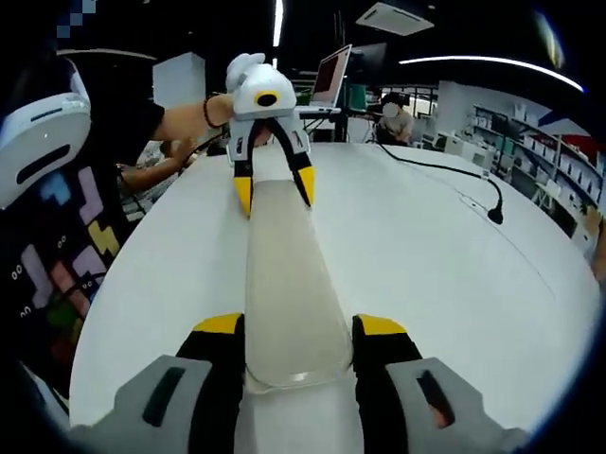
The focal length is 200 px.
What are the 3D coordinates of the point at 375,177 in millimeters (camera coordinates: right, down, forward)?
(146, -96, 364)

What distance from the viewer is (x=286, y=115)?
0.238 m

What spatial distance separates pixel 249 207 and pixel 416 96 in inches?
245.73

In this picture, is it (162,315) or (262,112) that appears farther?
(262,112)

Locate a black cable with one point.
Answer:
[445,167]

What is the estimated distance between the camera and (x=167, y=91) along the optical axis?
7.858ft

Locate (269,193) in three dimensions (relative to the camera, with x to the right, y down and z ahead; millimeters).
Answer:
(-35, -37, 219)

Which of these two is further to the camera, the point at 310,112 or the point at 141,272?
the point at 310,112

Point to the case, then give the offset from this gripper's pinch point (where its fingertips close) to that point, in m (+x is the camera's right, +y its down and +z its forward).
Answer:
[284, 274], offset (-0.022, -0.025, -0.005)

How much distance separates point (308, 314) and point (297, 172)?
7.24 inches

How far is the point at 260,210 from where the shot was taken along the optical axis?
0.606ft

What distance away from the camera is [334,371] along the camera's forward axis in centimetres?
7.3

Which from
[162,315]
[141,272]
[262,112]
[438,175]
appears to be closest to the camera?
[162,315]

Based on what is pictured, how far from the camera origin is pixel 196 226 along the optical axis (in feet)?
0.734

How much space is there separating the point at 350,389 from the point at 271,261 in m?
0.099

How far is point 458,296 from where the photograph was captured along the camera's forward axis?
13.1 cm

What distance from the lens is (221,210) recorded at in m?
0.255

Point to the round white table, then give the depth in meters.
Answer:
(454, 284), 0.143 meters

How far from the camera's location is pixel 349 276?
16.3 centimetres

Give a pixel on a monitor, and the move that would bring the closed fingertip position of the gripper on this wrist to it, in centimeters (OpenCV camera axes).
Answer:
(333,70), offset (10.8, -62.0, 42.6)

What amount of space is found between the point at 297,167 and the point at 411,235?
6.35 inches
